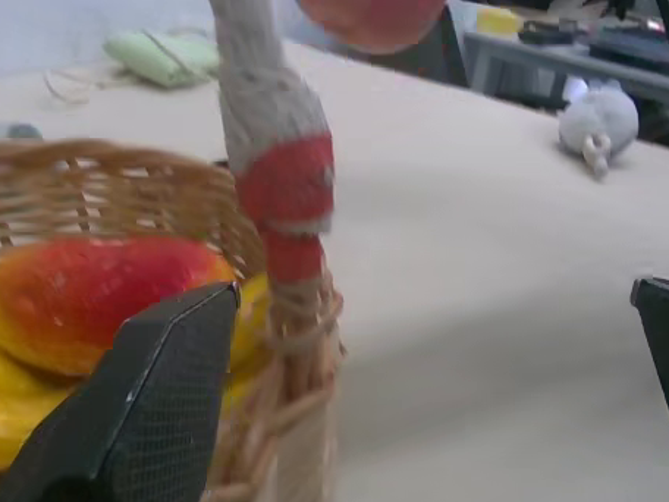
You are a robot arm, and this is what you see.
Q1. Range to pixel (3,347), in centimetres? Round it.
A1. Around 20 centimetres.

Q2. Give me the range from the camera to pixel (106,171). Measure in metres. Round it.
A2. Somewhere near 0.27 metres.

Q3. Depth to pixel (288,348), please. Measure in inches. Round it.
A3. Close to 5 inches.

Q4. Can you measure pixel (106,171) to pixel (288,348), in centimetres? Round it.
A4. About 18 centimetres, straight-line.

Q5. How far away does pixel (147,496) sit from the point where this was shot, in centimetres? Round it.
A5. Looks like 6 centimetres.

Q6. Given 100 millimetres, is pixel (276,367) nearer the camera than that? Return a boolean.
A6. false

